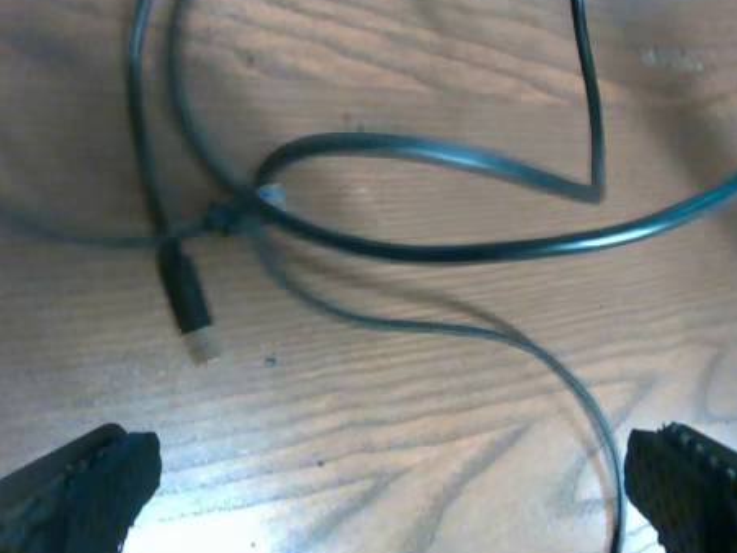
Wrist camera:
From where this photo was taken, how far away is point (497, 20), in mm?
roughly 314 mm
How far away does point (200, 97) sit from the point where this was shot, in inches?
roughly 9 in
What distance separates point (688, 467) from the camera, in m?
roughly 0.08 m
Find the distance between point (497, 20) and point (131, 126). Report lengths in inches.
roughly 9 in
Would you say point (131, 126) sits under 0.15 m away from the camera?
no
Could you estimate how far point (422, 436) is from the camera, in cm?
roughly 24 cm
